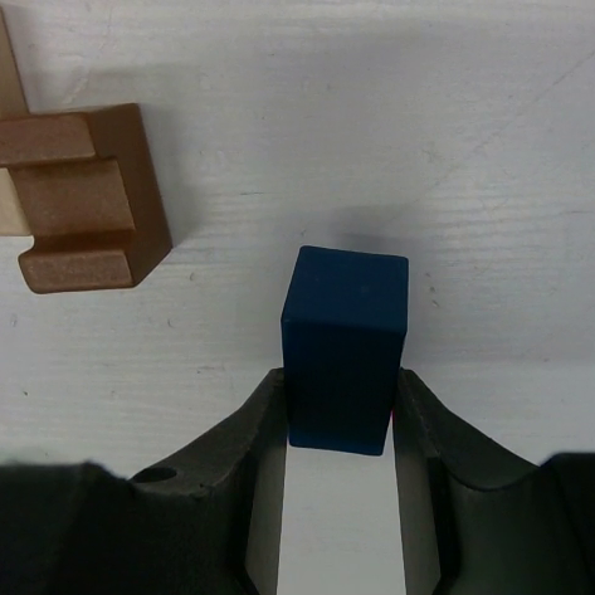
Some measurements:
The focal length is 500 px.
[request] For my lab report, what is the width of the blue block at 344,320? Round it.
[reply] about 0.03 meters
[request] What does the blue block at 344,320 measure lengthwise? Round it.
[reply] about 0.06 meters
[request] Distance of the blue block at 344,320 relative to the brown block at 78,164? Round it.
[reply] about 0.08 meters
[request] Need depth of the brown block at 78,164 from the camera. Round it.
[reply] about 0.12 meters
